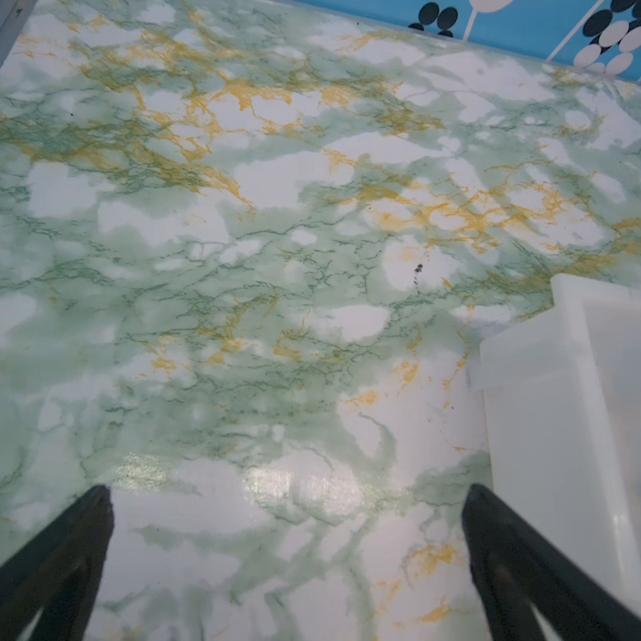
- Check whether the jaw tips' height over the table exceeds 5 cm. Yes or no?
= Yes
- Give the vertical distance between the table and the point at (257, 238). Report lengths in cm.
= 0.0
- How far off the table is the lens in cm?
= 21.3
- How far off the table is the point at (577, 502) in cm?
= 6.3
